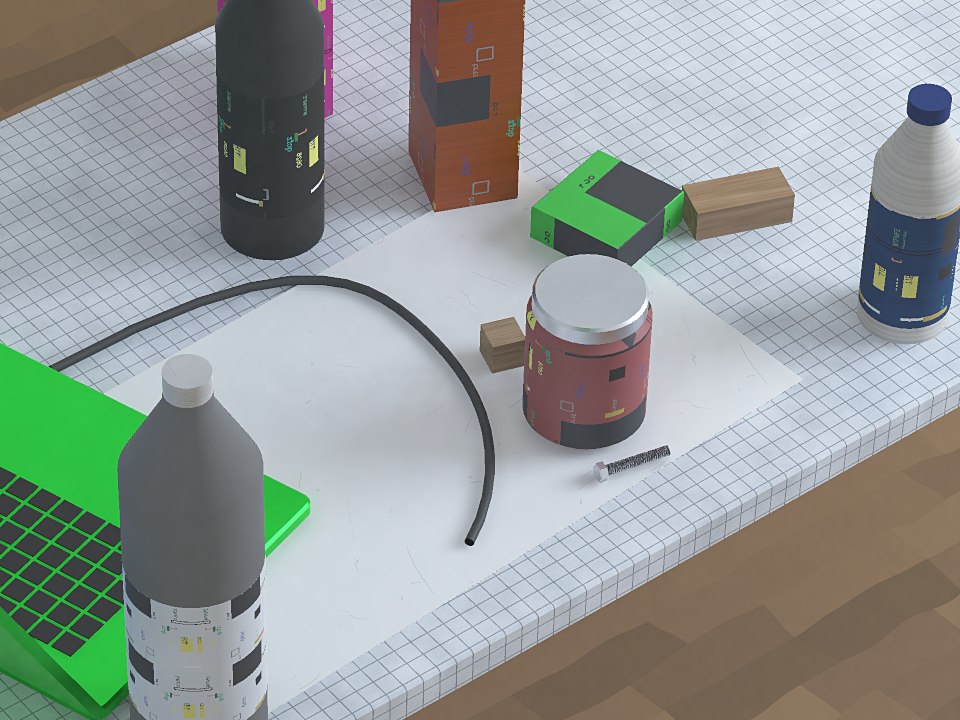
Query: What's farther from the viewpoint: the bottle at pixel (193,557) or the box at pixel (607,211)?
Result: The box.
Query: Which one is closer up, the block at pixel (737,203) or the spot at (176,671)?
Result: The spot at (176,671).
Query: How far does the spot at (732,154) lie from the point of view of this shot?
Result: Around 304 centimeters.
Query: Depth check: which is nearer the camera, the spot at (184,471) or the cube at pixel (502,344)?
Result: The spot at (184,471).
